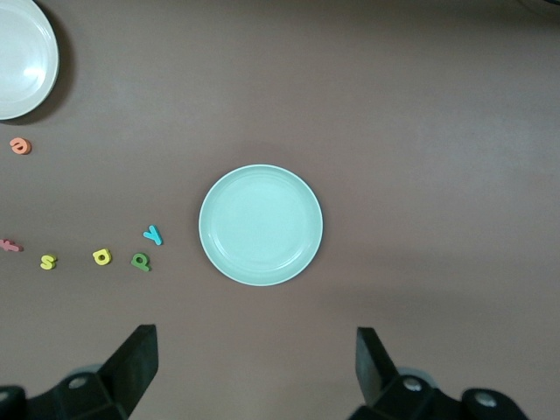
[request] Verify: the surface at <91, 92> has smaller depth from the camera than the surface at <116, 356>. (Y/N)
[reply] N
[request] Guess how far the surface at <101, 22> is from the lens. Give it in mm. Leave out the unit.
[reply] 522
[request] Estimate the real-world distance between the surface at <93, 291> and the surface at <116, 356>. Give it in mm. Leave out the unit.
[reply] 541
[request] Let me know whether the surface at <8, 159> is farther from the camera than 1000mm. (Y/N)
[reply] N
